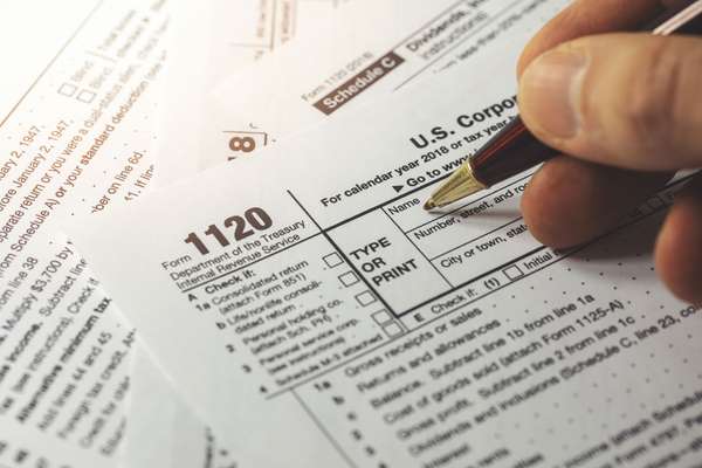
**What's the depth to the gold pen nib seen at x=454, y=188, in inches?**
approximately 9.2 in

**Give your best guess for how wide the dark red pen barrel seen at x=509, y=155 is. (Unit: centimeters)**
approximately 0.8 cm

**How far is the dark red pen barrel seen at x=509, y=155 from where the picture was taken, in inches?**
approximately 8.9 in

